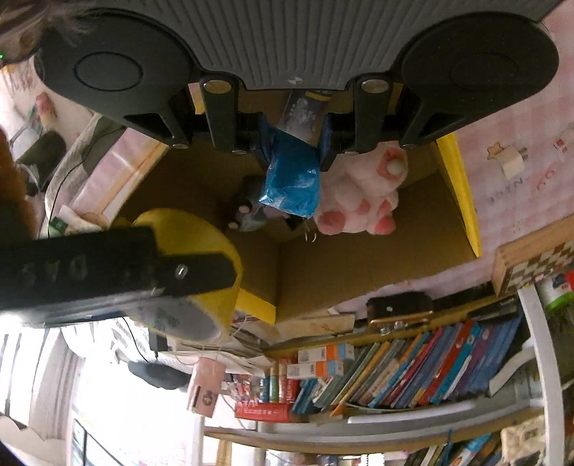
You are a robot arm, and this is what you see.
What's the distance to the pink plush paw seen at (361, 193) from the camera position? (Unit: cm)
Approx. 21.1 cm
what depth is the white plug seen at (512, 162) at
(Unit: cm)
Approx. 22.0 cm
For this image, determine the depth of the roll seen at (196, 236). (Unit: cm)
Approx. 12.2 cm
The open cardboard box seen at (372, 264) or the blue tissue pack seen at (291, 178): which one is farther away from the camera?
The open cardboard box
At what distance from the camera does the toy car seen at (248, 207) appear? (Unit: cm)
Approx. 25.9 cm
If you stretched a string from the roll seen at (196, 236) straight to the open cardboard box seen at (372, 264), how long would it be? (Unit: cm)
Approx. 18.7 cm
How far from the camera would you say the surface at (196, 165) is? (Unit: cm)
Approx. 26.8 cm
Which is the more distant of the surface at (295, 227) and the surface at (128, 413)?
The surface at (128, 413)
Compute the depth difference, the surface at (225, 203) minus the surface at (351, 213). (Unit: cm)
Approx. 8.7 cm
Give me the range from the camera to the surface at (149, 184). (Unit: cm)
Approx. 22.1 cm
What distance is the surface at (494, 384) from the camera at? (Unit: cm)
Approx. 37.5 cm
